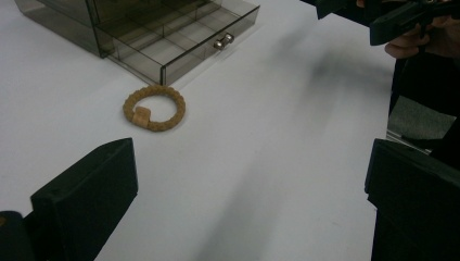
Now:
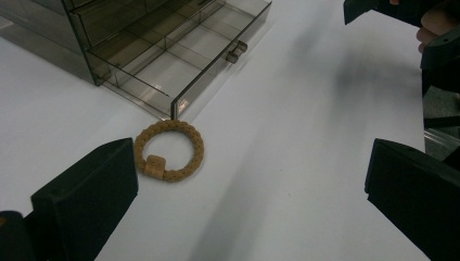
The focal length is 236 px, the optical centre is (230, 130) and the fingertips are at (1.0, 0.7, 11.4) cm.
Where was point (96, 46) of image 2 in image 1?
[104, 22]
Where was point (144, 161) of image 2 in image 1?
[133, 112]
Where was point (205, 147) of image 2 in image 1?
[187, 108]
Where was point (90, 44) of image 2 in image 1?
[100, 20]
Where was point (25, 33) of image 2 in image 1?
[50, 15]
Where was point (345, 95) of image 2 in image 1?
[319, 84]
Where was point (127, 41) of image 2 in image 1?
[132, 28]
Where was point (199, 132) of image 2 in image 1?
[183, 96]
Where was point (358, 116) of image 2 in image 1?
[329, 102]
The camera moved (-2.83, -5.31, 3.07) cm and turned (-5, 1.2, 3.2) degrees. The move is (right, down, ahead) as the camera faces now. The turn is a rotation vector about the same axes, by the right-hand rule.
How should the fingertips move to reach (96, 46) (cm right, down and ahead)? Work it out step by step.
Same point in image 1: (104, 22)
Lens distortion: small
Without the rotation = (104, 22) rotated by (5, -1.2, -3.2) degrees = (85, 2)
Parallax in y = 2 − 46 = -44 px
Pixels from centre = 2 − 130 = -128 px
Depth = (focal length × move down − pixels from centre × move ahead) ÷ parallax = (236 × (-5.31) − (-128) × 3.07) ÷ (-44) = (-1253.16 − (-392.96)) ÷ (-44) = -860.2 ÷ (-44) = 19.6 cm
Right of the camera = (x − centre x) × depth ÷ focal length = (96 − 230) × 19.6 ÷ 236 = -11.1 cm
Down from the camera = (y − centre y) × depth ÷ focal length = (46 − 130) × 19.6 ÷ 236 = -7.0 cm
From the fingertips = (right, down, depth) − fingertips = (-11.1, -7.0, 19.6) − (1.0, 0.7, 11.4) = (-12.1, -7.7, 8.2) cm
Between the fingers? no
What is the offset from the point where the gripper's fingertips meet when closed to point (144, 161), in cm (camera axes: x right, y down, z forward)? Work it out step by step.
Same point in image 1: (133, 112)
Lens distortion: small
Without the rotation = (133, 112) rotated by (5, -1.2, -3.2) degrees = (125, 97)
Parallax in y = 97 − 161 = -64 px
Pixels from centre = 97 − 130 = -33 px
Depth = (focal length × move down − pixels from centre × move ahead) ÷ parallax = (236 × (-5.31) − (-33) × 3.07) ÷ (-64) = (-1253.16 − (-101.31)) ÷ (-64) = -1151.85 ÷ (-64) = 18.0 cm
Right of the camera = (x − centre x) × depth ÷ focal length = (144 − 230) × 18.0 ÷ 236 = -6.6 cm
Down from the camera = (y − centre y) × depth ÷ focal length = (161 − 130) × 18.0 ÷ 236 = 2.4 cm
From the fingertips = (right, down, depth) − fingertips = (-6.6, 2.4, 18.0) − (1.0, 0.7, 11.4) = (-7.6, 1.7, 6.6) cm
Between the fingers? no
